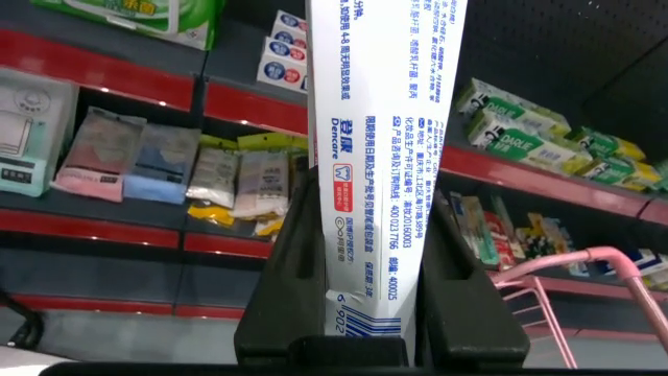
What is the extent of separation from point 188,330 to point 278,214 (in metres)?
0.609

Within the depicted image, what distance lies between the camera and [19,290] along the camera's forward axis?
0.919 meters

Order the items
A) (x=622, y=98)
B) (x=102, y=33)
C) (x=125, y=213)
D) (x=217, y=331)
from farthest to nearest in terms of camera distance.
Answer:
(x=217, y=331) → (x=622, y=98) → (x=125, y=213) → (x=102, y=33)

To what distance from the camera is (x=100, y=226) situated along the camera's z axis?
703mm

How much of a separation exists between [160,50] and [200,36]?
5.2 cm

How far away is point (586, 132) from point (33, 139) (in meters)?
1.070

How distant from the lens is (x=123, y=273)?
40.04 inches

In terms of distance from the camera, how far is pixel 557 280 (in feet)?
3.550

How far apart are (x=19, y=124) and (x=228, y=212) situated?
1.346ft

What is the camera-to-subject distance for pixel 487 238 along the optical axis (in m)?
1.039

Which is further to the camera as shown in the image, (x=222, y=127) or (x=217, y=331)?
(x=217, y=331)

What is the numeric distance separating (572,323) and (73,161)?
1.857 meters

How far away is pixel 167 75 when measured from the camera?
1.336ft

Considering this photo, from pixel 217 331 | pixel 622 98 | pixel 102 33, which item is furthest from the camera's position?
pixel 217 331

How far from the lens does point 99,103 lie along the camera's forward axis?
776 millimetres

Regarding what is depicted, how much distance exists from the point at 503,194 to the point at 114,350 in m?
1.317

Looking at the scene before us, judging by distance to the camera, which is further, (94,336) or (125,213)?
(94,336)

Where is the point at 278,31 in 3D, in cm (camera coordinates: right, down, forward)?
(-7.0, -21.7, 47.4)

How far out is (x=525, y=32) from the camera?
0.726 metres

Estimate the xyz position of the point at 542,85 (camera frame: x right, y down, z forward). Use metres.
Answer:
(0.526, -0.256, 0.841)

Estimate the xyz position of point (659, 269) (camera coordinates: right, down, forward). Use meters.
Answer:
(1.152, 0.281, 1.194)

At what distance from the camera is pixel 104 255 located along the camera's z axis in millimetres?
1018
